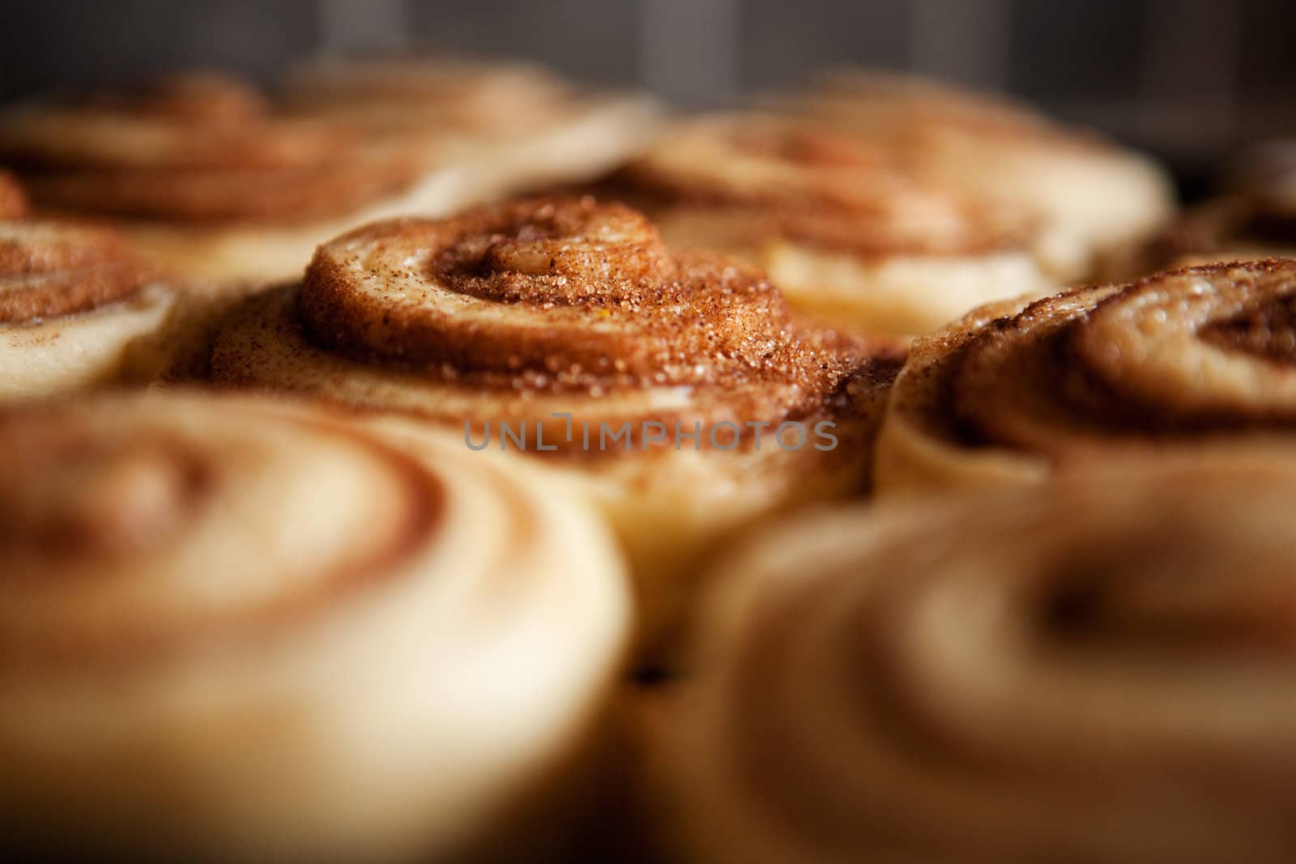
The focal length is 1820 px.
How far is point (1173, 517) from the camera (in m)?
0.167
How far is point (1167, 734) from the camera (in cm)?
15.1
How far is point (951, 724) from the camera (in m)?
0.154
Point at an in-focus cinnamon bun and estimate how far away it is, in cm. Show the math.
Pixel: (580, 364)
Opposite edges: (253, 302), (870, 436)
Apparent size = sqrt((870 - 253)^2 + (436 - 302)^2) = 631 px
True size ≈ 7.5 cm
Depth = focal length * true size / apparent size = 1820 * 7.5 / 631 = 21.6 cm
